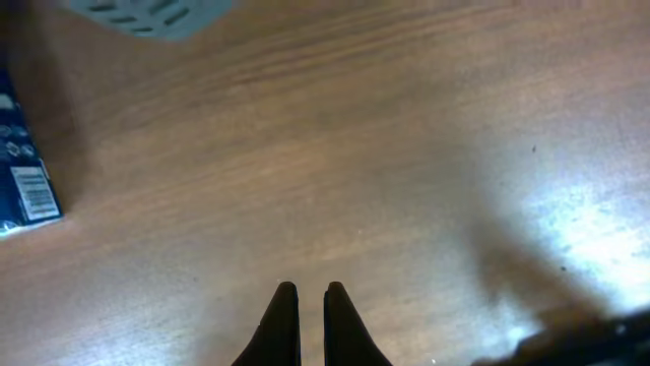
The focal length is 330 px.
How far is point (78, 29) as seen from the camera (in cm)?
29.9

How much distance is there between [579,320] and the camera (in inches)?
12.13

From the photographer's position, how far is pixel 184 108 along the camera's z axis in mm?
302

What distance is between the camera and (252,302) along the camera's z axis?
1.019ft

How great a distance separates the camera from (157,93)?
0.302m

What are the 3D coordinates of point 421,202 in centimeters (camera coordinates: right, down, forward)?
(8.8, 1.7, 30.4)

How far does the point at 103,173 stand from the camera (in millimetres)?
306

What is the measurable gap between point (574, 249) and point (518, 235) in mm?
55

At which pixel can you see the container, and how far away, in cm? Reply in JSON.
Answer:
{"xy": [152, 15], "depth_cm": 23.0}

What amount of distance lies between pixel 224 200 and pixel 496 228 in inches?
9.96

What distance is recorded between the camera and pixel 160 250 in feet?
1.014

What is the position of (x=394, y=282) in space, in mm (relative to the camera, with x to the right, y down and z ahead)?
(64, 92, 308)

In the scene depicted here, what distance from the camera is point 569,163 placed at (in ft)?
0.988

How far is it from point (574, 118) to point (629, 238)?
0.405 feet

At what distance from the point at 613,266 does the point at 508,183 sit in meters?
0.128
